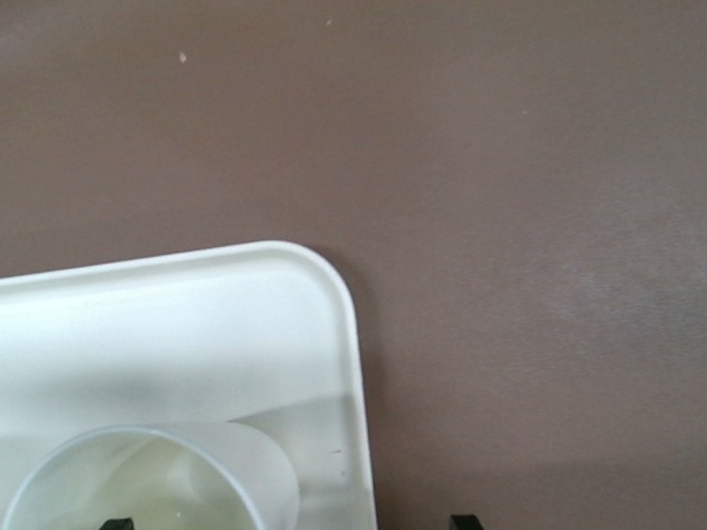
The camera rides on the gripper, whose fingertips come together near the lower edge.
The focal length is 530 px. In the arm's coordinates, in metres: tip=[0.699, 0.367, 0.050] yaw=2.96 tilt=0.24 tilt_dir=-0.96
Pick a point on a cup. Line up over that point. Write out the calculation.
Cup: pixel (209, 490)
Spot straight below the gripper: (292, 525)
Offset right in the image ≈ -0.045 m
Offset up in the image ≈ -0.002 m
Image right, in the arm's axes = (cos(yaw), sin(yaw)) = (cos(2.96), sin(2.96)) = (-0.984, 0.181)
Image up, in the arm's axes = (-sin(yaw), cos(yaw)) = (-0.181, -0.984)
Move = offset right · image right + offset up · image up = -0.045 · (-0.984, 0.181) + (-0.002) · (-0.181, -0.984) = (0.045, -0.006) m
Target = tip + move = (0.699, 0.367) + (0.045, -0.006) = (0.744, 0.361) m
Length of the move = √(0.045² + (-0.006)²) = 0.045 m
Lined up before the move (within 0.02 m)? 0.045 ≥ 0.02, so no
